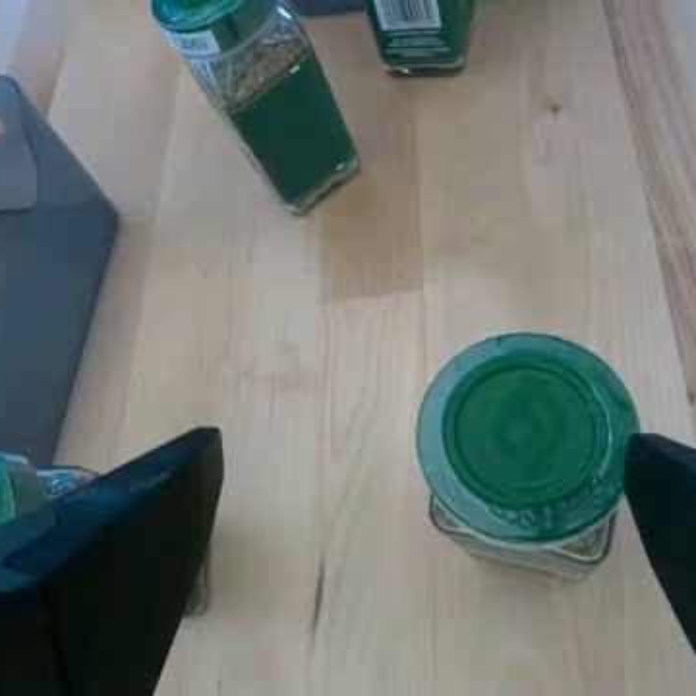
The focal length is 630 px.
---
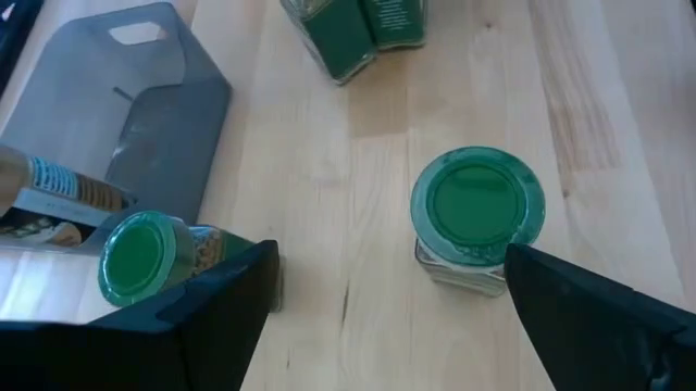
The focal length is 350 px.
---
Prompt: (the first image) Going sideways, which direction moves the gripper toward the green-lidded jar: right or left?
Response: Left

